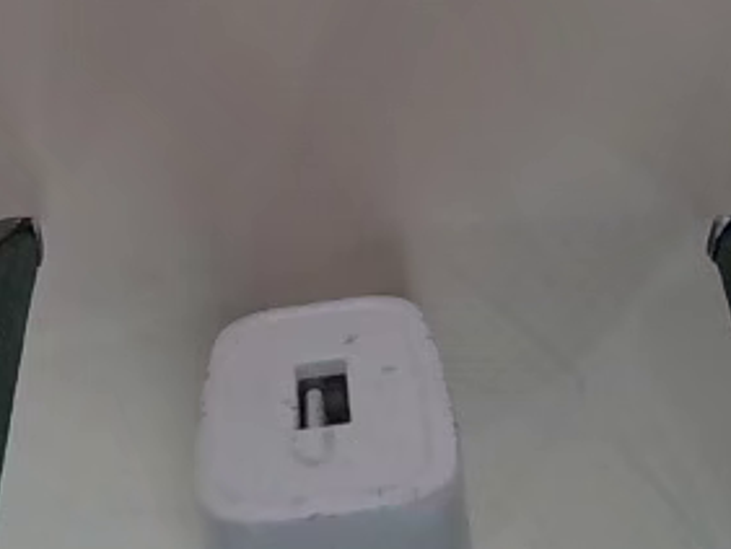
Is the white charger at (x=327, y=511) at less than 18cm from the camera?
Yes
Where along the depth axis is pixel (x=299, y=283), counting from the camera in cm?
11.1
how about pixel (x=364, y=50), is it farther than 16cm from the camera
No
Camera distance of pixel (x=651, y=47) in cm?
10.3
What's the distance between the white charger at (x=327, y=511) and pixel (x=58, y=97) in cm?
4.8
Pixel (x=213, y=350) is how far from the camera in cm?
10.4
